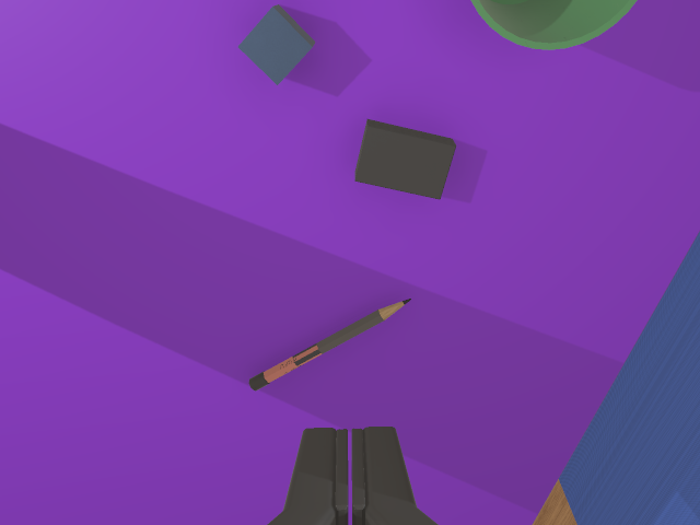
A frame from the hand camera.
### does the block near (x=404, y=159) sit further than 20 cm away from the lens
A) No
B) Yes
B

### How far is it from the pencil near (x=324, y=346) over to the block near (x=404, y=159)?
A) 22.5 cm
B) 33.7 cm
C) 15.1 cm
C

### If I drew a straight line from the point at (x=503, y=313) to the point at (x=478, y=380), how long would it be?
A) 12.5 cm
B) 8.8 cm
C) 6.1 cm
C

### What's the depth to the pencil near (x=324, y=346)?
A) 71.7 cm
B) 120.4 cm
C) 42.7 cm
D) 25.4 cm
C

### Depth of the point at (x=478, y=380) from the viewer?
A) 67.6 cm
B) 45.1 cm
B

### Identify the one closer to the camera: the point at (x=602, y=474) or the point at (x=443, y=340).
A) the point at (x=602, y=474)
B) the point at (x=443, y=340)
B

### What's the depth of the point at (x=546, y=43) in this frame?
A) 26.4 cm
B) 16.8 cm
A

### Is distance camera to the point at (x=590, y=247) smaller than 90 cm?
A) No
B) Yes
B

